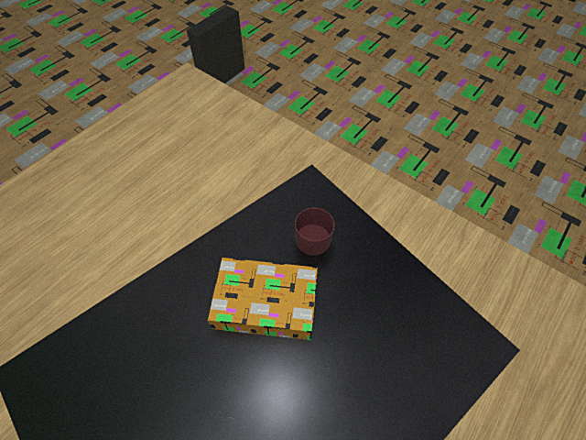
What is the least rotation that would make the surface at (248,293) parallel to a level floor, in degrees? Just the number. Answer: 0
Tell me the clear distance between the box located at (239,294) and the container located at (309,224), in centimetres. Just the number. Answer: 3.7
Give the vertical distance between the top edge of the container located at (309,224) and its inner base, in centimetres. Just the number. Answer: 4.5
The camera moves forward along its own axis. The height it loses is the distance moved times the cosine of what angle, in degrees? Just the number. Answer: 33
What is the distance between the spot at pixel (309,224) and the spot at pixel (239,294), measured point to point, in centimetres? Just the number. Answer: 17.5
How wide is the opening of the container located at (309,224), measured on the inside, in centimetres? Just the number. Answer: 5.8
